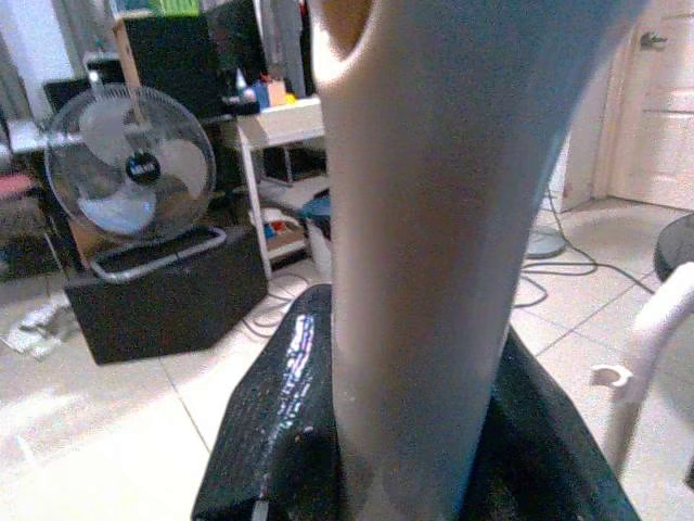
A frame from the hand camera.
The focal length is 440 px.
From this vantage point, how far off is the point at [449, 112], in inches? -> 2.2 in
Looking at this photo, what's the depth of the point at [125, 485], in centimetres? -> 95.1 cm
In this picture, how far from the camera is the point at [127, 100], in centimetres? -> 117.4 cm
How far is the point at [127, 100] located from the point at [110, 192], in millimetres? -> 249 mm
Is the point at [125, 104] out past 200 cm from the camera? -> no
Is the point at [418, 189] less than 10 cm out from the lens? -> yes
